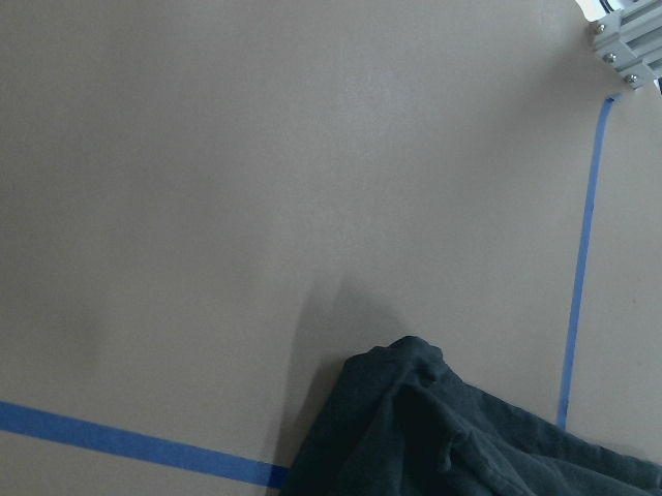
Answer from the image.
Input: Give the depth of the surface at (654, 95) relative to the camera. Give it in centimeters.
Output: approx. 45 centimeters
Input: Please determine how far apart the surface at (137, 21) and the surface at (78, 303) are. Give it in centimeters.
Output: approx. 13 centimeters
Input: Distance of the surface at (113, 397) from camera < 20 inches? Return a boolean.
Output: true
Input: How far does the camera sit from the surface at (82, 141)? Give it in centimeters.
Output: approx. 21 centimeters
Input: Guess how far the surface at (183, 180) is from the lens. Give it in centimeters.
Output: approx. 23 centimeters
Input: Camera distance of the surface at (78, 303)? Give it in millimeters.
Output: approx. 199 millimeters
